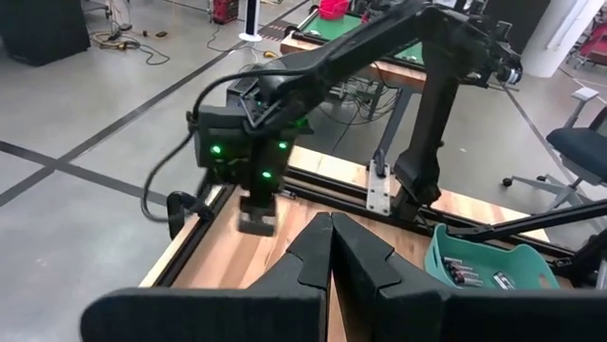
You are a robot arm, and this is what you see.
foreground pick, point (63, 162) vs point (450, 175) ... Point (63, 162).
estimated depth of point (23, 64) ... 2.5 m.
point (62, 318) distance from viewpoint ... 1.2 m.
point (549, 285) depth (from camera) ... 0.5 m.
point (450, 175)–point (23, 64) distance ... 3.6 m.
